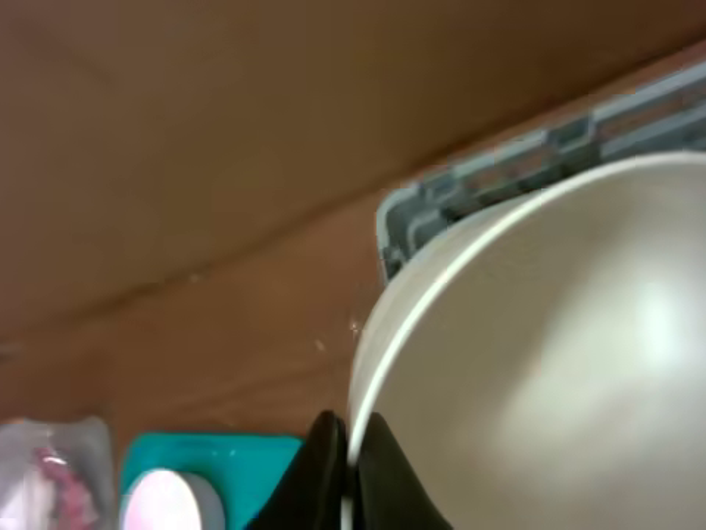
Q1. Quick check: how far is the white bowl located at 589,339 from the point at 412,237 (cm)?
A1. It comes to 26.1 centimetres.

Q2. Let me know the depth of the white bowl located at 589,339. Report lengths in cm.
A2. It's 13.2 centimetres away.

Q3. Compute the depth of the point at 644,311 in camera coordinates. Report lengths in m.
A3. Somewhere near 0.127 metres.

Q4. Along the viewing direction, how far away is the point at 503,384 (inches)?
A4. Looks like 5.3 inches.

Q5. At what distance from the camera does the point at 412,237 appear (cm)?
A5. Somewhere near 38.9 centimetres.

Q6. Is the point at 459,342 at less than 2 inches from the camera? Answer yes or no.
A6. no

